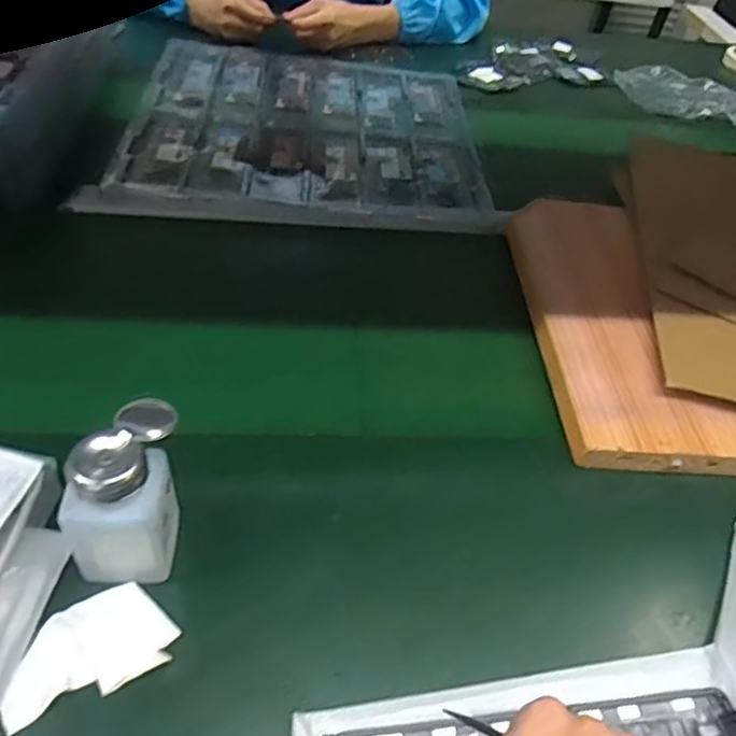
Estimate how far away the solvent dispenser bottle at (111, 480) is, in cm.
38.2
